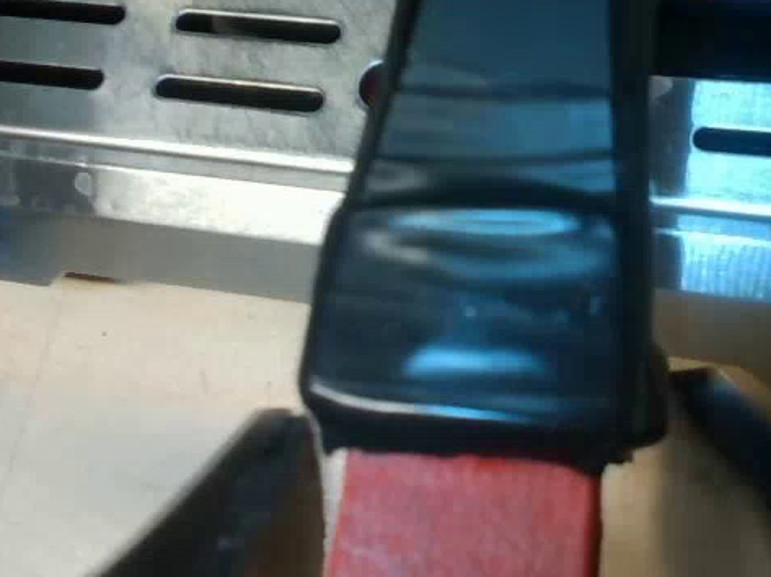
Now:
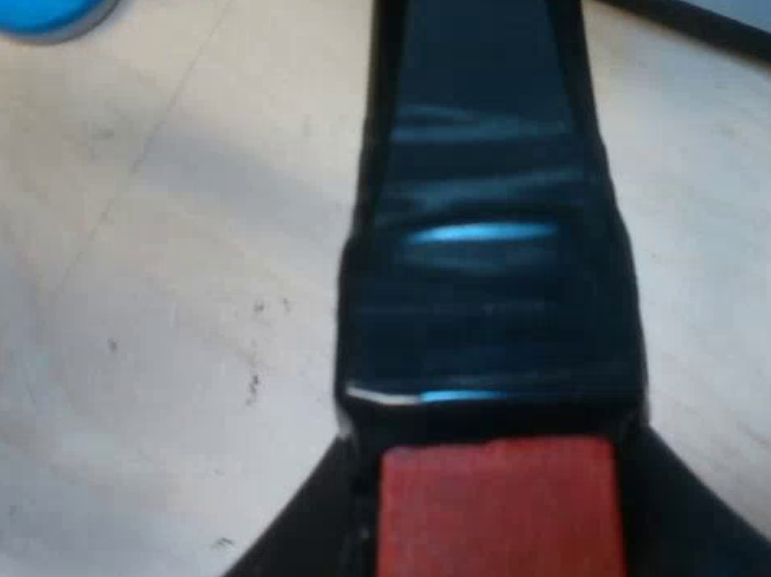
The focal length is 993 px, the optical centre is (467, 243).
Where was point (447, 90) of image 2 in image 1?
moved
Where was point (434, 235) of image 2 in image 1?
moved
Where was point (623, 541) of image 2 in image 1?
on the gripper
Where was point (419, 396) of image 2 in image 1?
moved
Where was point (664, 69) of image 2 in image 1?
hidden
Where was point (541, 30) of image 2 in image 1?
moved
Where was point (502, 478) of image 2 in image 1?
moved
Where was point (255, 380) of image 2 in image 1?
out of view
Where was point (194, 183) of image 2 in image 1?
out of view
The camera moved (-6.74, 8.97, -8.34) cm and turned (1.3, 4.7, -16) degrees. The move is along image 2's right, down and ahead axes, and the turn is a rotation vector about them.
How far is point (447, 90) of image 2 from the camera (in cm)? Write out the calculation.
In image 1: it moved, so can't triangulate
Estimated depth ~ 10.0 cm
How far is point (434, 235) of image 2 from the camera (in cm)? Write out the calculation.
In image 1: it moved, so can't triangulate
Estimated depth ~ 9.1 cm
